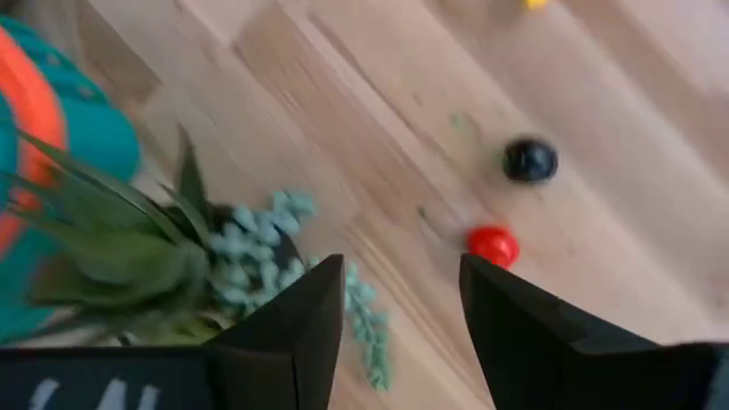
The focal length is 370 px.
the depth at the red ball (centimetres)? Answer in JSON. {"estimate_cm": 18.4}
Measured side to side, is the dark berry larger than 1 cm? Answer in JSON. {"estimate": true}
